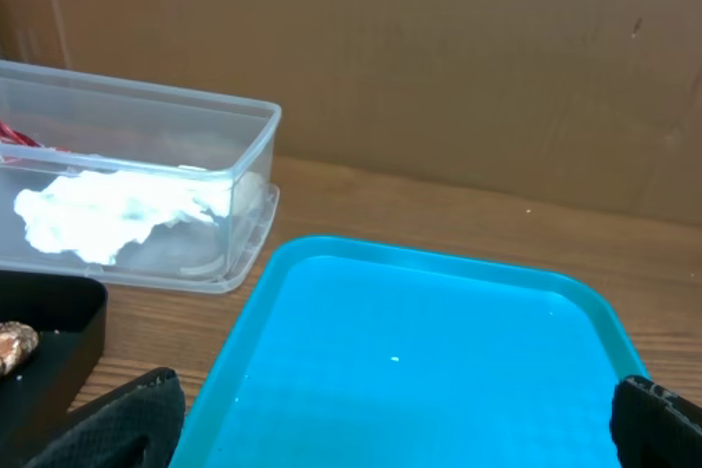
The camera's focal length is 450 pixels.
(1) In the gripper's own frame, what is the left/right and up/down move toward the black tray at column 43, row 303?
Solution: Left: 225 mm; down: 91 mm.
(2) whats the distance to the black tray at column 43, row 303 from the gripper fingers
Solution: Approx. 291 mm.
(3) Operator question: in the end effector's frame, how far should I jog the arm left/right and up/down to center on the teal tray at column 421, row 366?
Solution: Right: 15 mm; down: 152 mm.
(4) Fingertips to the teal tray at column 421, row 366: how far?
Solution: Approx. 232 mm.
